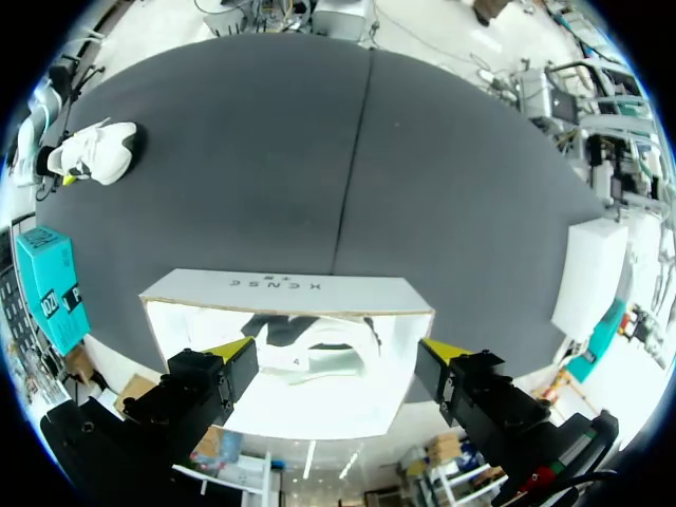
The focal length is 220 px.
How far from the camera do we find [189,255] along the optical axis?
0.956 feet

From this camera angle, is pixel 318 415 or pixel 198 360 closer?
pixel 198 360

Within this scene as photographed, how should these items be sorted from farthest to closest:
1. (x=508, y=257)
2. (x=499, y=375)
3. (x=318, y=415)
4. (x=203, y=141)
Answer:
(x=508, y=257)
(x=318, y=415)
(x=203, y=141)
(x=499, y=375)

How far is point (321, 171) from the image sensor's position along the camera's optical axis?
0.278 metres

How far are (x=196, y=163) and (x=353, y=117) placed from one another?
0.231m

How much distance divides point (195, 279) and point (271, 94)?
28.0 centimetres

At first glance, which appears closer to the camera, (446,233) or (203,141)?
(203,141)

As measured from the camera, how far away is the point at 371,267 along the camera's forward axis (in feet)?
1.065

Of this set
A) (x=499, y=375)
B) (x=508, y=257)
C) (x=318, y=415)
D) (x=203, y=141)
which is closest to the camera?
(x=499, y=375)

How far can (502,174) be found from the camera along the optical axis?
0.297m

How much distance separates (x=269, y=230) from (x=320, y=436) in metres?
0.367

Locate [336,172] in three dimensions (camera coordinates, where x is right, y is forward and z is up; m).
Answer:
(-0.005, 0.280, 0.116)

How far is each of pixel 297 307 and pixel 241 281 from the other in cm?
10.0

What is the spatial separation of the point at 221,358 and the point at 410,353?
26.2 cm

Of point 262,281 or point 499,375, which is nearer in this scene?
point 499,375

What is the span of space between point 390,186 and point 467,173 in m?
0.137

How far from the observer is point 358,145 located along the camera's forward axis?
27.1 cm

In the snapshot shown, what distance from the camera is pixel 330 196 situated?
28.9cm

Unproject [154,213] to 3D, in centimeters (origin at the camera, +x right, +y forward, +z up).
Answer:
(-30.1, 26.4, 7.5)

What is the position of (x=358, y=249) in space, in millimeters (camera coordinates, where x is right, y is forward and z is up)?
(26, 315, 14)

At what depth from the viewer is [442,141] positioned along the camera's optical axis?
0.904ft

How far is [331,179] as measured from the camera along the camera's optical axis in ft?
0.924

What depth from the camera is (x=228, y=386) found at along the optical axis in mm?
77
